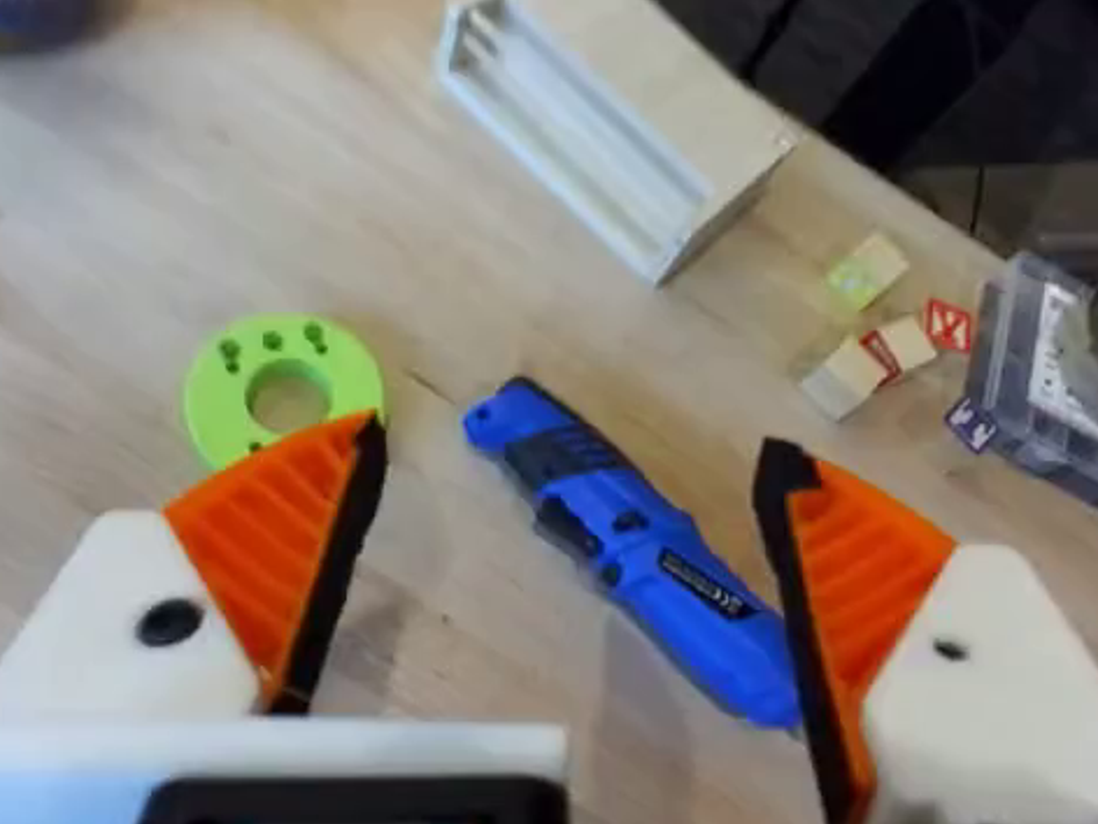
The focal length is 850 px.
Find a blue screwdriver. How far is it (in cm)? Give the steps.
Pixel: (640, 580)
Edges: (605, 597), (688, 514)
Span in the image = √((688 − 605)² + (597 − 514)²) = 117 px
Real span ≈ 5.4 cm
Distance from the camera = focal length × real span / span in the image = 850 × 5.4 / 117 = 39.2 cm
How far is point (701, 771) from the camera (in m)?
0.390
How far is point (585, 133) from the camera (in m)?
0.487
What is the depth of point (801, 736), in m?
0.407
